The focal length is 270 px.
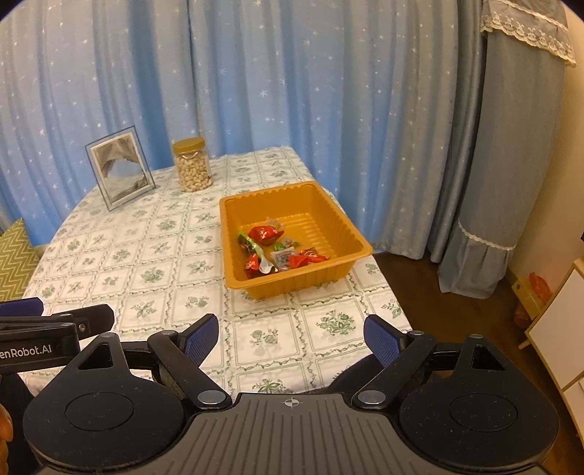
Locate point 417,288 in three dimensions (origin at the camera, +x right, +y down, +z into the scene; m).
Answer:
(0.696, 0.194, 1.383)

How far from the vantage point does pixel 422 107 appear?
102.7 cm

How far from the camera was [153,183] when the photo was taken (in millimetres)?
755

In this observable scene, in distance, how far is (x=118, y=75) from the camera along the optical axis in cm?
69.2

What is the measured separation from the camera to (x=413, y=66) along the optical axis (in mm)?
911

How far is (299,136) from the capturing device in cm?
104.6

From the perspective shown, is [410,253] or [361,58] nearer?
[361,58]

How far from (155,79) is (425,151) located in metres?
1.231

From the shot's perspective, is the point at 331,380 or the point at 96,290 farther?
the point at 96,290

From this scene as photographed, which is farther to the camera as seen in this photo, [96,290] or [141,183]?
[141,183]

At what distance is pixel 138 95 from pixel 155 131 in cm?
16.8

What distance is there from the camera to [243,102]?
0.911 metres

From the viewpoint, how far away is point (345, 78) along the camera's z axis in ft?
2.959

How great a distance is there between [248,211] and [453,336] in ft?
3.803

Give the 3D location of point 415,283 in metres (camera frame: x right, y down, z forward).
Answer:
(0.694, 0.170, 1.406)

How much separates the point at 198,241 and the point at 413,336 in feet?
1.694

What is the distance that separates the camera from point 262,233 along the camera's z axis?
0.492 metres

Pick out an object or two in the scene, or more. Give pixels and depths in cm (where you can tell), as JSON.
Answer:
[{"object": "white cabinet", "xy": [555, 329]}, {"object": "orange tray", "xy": [329, 205], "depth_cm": 49.9}]
